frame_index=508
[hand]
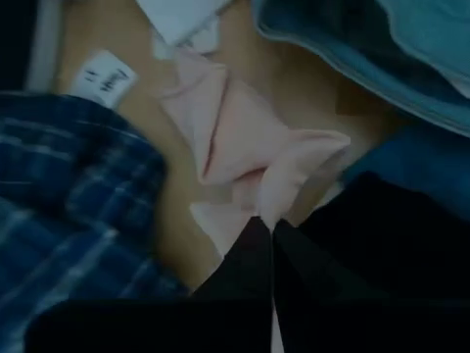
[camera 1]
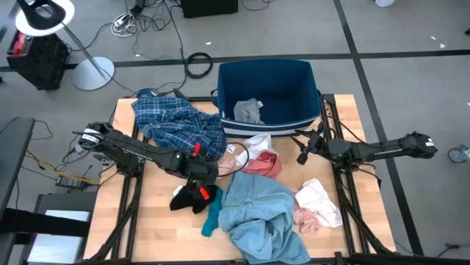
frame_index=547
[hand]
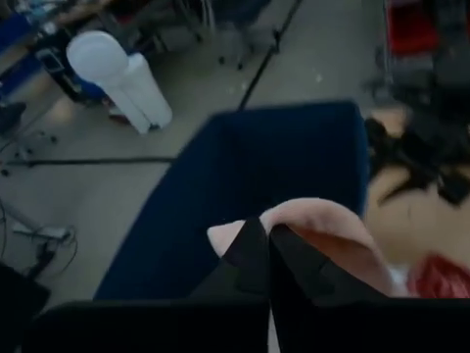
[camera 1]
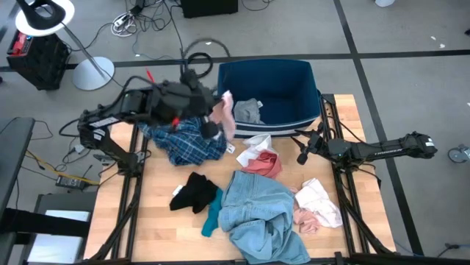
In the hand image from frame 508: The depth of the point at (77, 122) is 21.2 cm.
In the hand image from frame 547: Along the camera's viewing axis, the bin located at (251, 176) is 62.9 cm out.
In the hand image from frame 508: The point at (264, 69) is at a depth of 21.3 cm.
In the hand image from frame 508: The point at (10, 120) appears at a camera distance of 20.5 cm.
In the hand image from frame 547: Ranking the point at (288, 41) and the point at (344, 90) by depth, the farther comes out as the point at (288, 41).
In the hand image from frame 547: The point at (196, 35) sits 363.5 cm from the camera.
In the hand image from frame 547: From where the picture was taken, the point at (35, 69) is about 375.7 cm away.
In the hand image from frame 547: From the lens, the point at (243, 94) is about 258.0 cm away.
